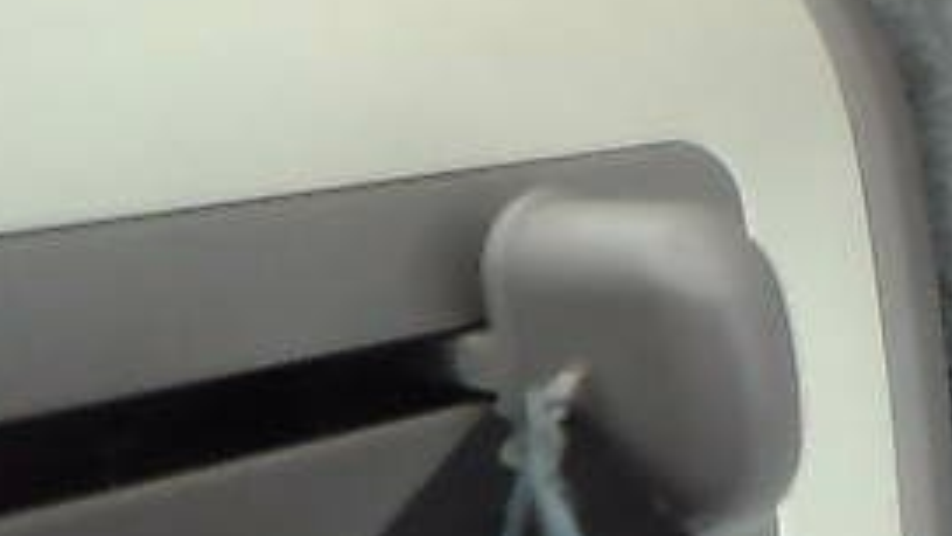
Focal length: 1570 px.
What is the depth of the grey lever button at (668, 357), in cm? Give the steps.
True size: about 2.8 cm
Opposite edges: (484, 357), (792, 357)
Apparent size = 792 - 484 = 308 px
Distance from the camera = focal length * true size / apparent size = 1570 * 2.8 / 308 = 14.3 cm
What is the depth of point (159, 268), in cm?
13.0
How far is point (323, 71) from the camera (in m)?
0.148
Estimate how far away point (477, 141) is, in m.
0.153
